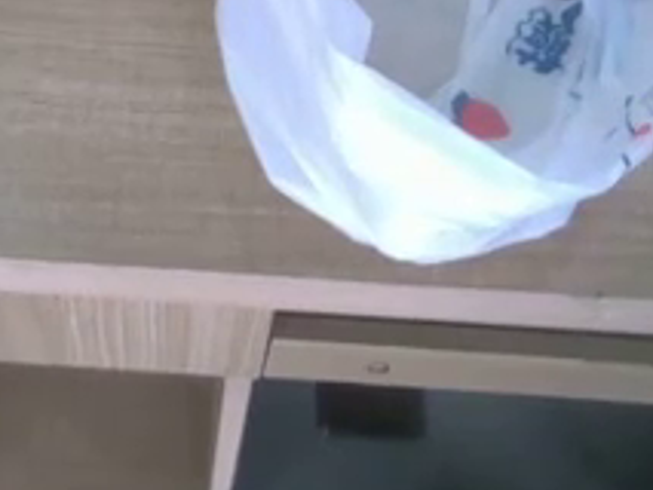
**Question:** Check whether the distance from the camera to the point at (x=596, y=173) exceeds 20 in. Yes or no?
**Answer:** no

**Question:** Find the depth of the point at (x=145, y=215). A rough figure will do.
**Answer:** ~16 in

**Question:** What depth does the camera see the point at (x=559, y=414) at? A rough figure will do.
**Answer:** ~47 in

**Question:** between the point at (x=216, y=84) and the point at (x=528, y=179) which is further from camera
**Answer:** the point at (x=216, y=84)

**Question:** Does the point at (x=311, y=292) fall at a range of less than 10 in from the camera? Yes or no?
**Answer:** no

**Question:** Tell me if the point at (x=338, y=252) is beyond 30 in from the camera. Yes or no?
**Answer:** no

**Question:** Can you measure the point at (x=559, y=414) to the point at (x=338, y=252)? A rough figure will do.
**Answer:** ~33 in

